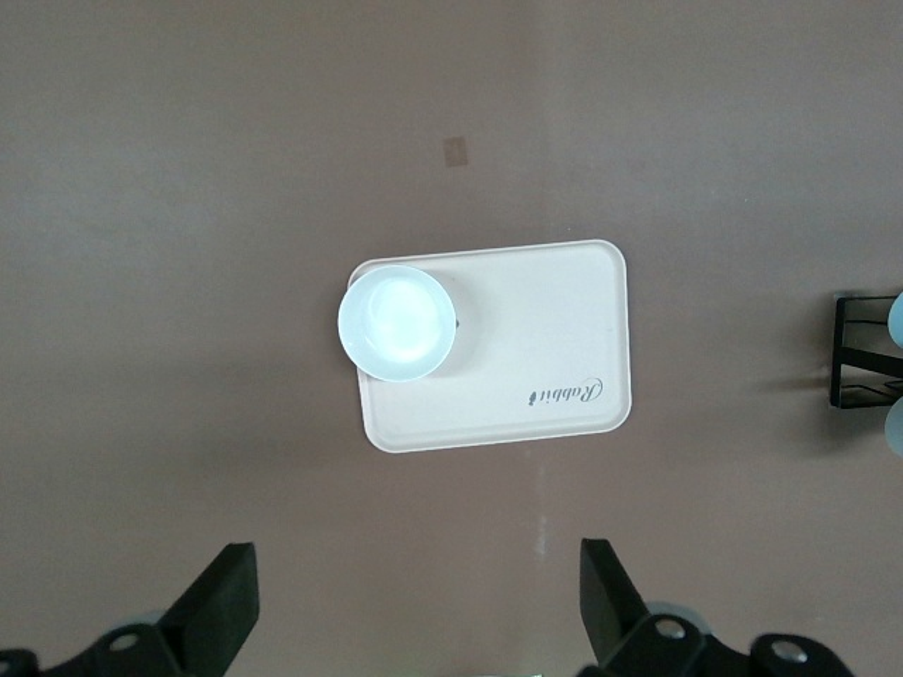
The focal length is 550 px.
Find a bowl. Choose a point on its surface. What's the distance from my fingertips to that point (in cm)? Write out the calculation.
Where the fingertips would meet: pixel (421, 551), depth ≈ 16.4 cm
Bowl: pixel (397, 322), depth ≈ 58.9 cm
Forward = object depth - fingertip depth = 58.9 - 16.4 = 42.5 cm
Right of the fingertips ≈ -5.3 cm
Down from the fingertips ≈ -8.6 cm
Straight-line distance = √(forward² + right² + down²) = √(42.5² + (-5.3)² + (-8.6)²) = 43.7 cm
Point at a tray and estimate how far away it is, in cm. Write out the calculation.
Location: (536, 353)
Edges: (485, 249), (502, 442)
Span in pixels = √((502 - 485)² + (442 - 249)²) = 194 px
Actual span ≈ 22.0 cm
Distance = focal length · actual span / span in pixels = 550 · 22.0 / 194 = 62.4 cm
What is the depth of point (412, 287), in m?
0.579
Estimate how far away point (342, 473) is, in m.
0.632
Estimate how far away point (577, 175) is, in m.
0.589
